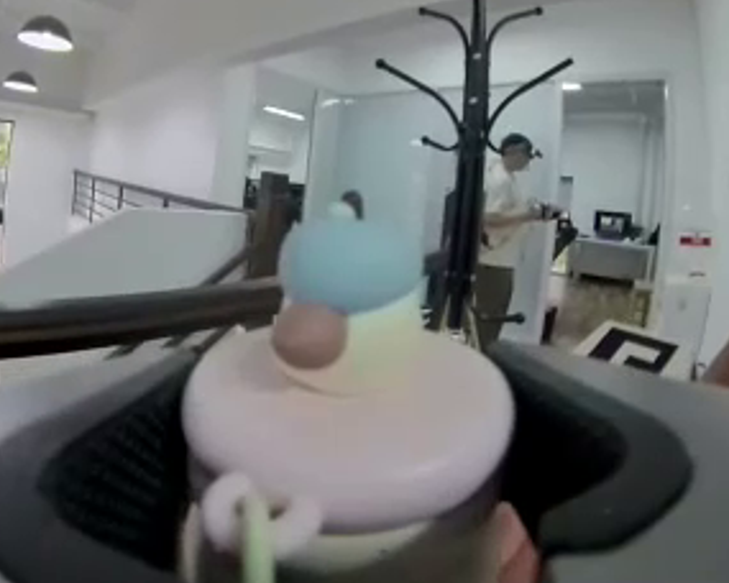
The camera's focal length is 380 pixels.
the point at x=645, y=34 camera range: 2.36m.
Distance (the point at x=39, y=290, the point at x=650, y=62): 4.53m.
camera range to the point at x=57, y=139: 4.85m.
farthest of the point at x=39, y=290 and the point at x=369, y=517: The point at x=39, y=290.
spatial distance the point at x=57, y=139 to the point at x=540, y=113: 6.96m.
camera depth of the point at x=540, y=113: 3.09m.
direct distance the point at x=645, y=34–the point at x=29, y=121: 8.10m.
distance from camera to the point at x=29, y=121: 4.44m.
